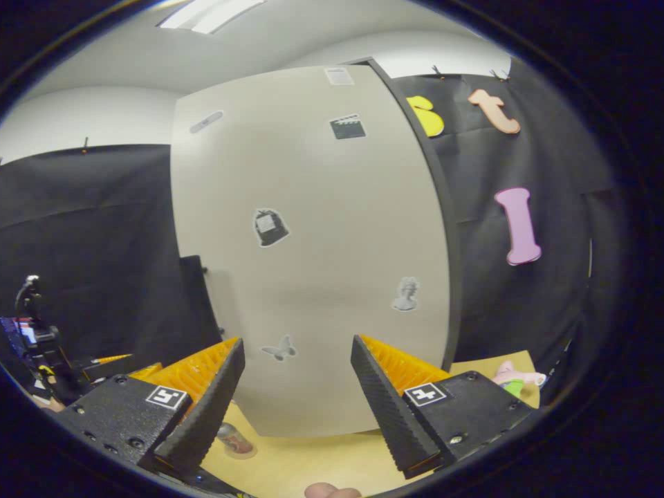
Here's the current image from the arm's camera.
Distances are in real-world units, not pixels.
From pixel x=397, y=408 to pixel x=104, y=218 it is 115.5 centimeters.
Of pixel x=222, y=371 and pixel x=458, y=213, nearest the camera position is pixel x=222, y=371.
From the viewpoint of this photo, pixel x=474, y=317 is 74.7 centimeters away.
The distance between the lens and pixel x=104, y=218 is 57.4 centimeters.
